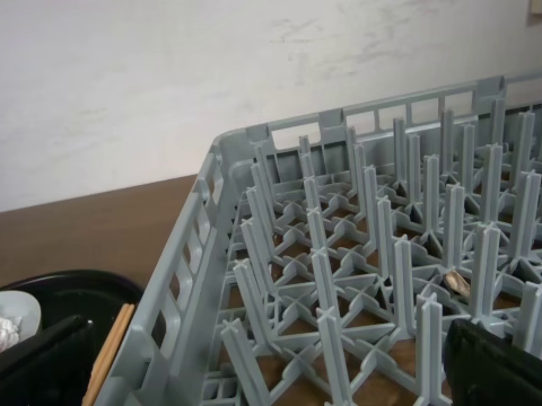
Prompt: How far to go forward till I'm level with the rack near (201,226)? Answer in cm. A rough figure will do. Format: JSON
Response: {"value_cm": 22}

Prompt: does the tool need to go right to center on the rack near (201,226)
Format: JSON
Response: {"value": false}

